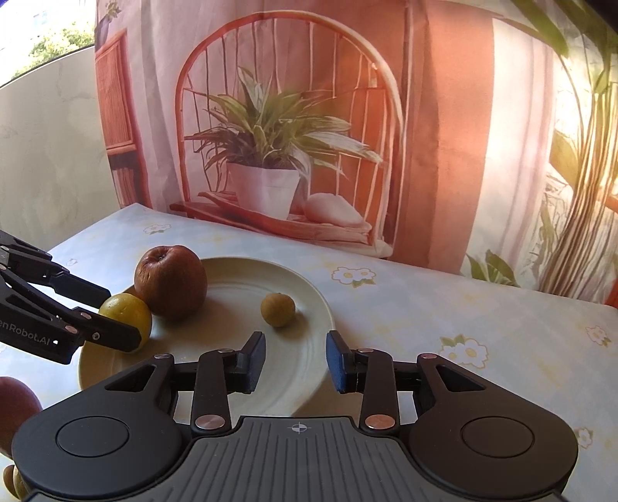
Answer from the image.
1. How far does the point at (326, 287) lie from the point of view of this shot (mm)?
278 mm
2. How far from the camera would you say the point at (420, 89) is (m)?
0.275 m
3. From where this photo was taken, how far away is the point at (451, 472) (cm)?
3.8 cm
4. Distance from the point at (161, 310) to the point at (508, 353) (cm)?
28.7 cm
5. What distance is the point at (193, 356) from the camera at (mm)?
199 mm
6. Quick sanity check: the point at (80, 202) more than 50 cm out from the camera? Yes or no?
yes
